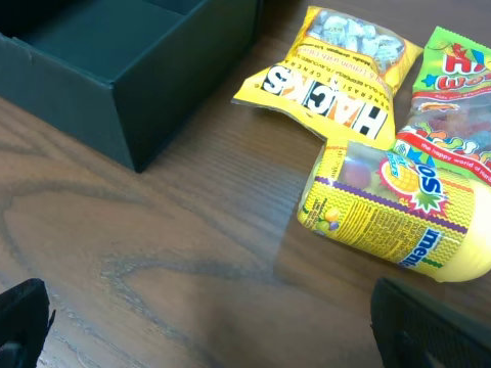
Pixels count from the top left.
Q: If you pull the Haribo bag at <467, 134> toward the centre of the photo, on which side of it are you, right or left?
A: left
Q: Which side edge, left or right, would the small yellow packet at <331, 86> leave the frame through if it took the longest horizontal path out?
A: left
